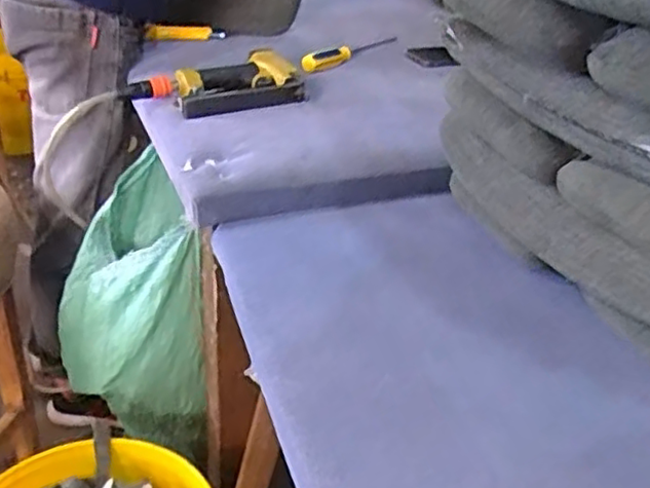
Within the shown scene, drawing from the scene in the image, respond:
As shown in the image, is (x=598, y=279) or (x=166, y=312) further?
(x=166, y=312)

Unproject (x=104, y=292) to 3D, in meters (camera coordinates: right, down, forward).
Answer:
(-0.312, 0.068, 0.962)

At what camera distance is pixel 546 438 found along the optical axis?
1.626 feet

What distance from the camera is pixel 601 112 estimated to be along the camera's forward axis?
1.633 feet

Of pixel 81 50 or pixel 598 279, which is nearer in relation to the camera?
pixel 598 279

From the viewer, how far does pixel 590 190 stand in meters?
0.538

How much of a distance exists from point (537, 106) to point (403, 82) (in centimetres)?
51.8

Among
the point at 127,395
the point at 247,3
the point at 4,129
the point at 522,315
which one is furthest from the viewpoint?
the point at 4,129

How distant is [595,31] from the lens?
1.620 ft

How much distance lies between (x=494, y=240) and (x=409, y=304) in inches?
5.83

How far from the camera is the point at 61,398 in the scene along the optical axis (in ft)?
4.766

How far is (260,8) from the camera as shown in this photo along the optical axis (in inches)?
49.13

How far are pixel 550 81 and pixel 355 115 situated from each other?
1.314ft

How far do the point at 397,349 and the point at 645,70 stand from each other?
0.927ft

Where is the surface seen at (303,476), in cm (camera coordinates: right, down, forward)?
(-1.5, 16.4, 48.1)

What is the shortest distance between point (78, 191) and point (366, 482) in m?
0.860

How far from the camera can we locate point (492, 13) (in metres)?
0.551

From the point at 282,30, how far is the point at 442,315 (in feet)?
2.769

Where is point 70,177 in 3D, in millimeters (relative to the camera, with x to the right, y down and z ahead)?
(-429, -113, 1146)

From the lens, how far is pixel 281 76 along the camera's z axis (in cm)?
96.2

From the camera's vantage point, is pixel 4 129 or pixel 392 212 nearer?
pixel 392 212

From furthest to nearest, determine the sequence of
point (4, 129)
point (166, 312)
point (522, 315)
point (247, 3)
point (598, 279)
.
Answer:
point (4, 129) > point (247, 3) > point (166, 312) > point (522, 315) > point (598, 279)

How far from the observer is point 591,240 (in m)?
0.545
